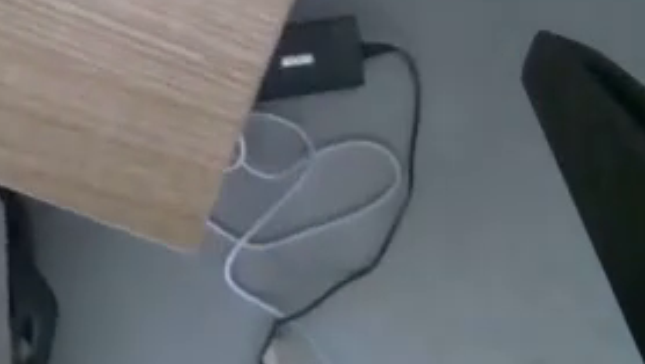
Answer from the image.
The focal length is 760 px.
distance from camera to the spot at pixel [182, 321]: 42 in
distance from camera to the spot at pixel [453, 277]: 44 in
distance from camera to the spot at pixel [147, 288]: 41 in
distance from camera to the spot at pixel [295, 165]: 41 in
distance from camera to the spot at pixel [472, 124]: 43 in
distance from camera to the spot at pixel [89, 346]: 41 in
